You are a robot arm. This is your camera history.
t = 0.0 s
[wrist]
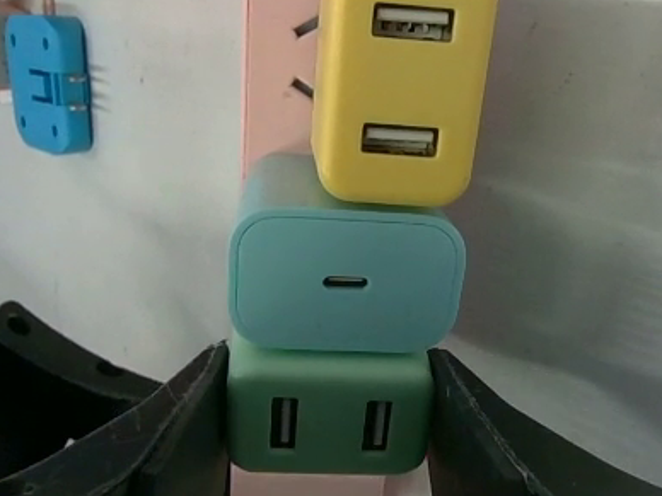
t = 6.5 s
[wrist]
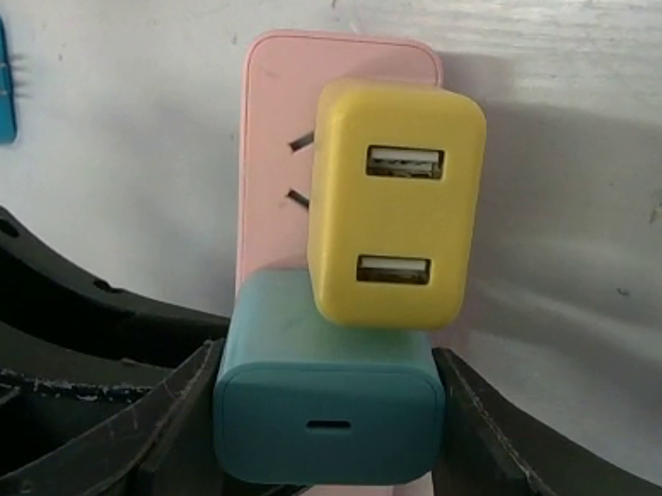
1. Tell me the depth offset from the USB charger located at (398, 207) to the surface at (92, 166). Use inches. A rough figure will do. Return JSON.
{"answer_in": 7}
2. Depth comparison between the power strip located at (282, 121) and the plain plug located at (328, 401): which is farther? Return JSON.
{"answer": "power strip"}
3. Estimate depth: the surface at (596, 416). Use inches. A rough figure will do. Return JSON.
{"answer_in": 6}
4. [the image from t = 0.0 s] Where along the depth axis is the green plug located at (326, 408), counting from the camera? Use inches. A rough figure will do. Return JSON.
{"answer_in": 5}
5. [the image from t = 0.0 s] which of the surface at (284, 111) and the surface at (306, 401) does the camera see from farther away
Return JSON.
{"answer": "surface at (284, 111)"}
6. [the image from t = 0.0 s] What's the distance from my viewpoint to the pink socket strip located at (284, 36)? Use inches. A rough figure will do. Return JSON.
{"answer_in": 6}
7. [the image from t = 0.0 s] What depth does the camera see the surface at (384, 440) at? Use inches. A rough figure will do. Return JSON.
{"answer_in": 5}
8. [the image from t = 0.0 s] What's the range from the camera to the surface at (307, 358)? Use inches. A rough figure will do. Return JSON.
{"answer_in": 5}
